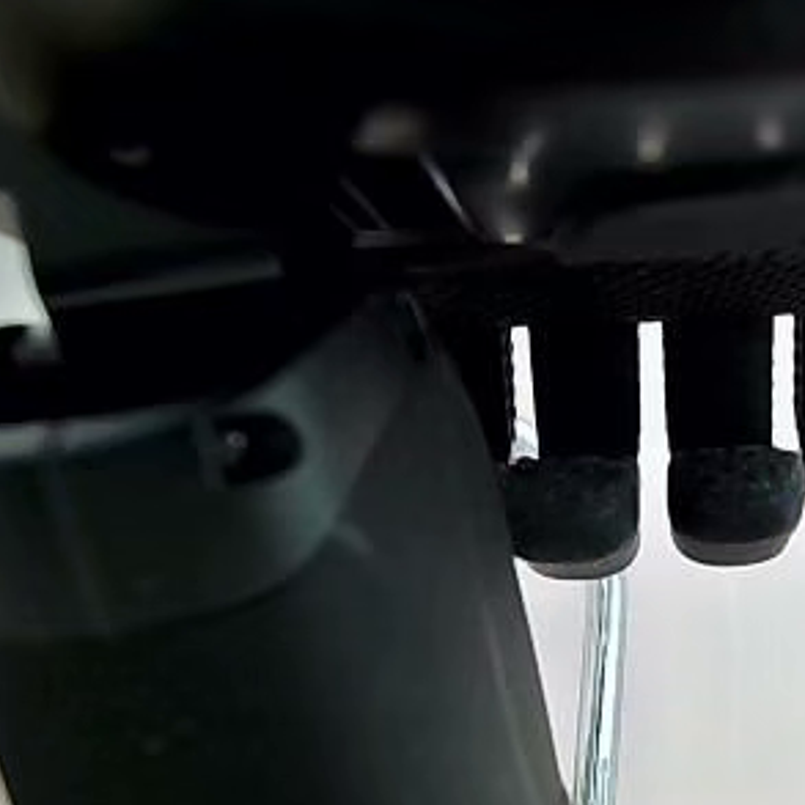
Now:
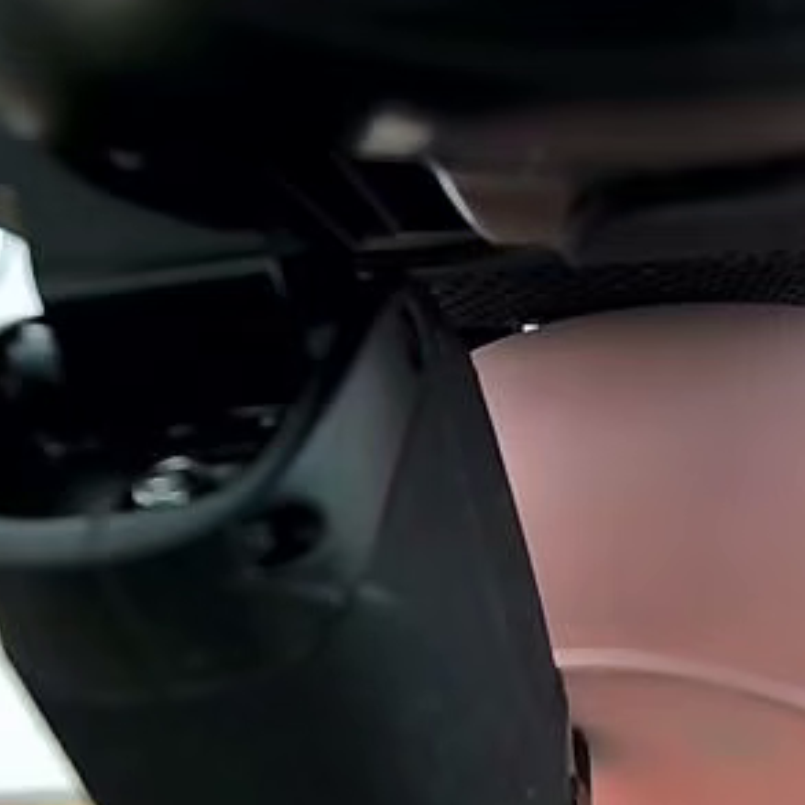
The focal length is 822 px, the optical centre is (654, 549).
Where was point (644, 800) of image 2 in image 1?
out of view
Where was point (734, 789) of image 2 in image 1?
out of view
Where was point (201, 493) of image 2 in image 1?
on the gripper
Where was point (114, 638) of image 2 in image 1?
on the gripper
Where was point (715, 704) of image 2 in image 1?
out of view
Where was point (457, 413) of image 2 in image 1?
on the gripper
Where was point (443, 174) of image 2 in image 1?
on the gripper
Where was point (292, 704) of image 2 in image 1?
on the gripper
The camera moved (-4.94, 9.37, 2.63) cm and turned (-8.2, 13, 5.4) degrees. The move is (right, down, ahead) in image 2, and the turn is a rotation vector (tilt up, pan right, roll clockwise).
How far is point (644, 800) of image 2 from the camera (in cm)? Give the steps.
Match in image 1: out of view, so can't triangulate
Estimated depth ~ 13.5 cm
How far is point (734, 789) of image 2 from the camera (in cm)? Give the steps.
Match in image 1: out of view, so can't triangulate
Estimated depth ~ 12.7 cm
